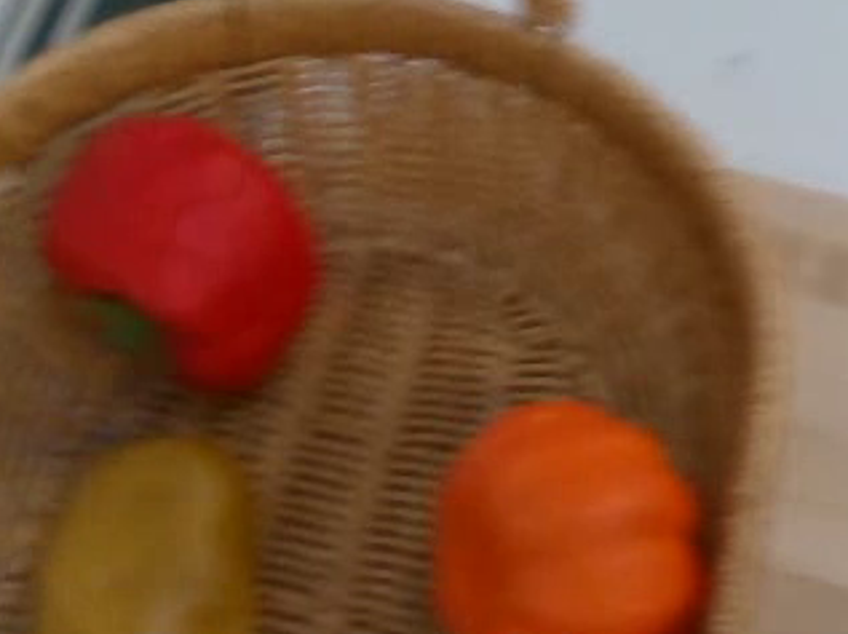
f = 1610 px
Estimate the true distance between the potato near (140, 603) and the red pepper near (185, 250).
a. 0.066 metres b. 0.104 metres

b

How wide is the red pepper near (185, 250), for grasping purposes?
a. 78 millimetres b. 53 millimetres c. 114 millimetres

a

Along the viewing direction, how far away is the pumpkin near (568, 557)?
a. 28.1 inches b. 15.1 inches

b

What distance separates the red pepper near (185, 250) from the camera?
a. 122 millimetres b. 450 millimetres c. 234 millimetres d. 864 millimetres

b

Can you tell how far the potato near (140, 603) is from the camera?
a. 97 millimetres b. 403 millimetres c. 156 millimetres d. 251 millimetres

b

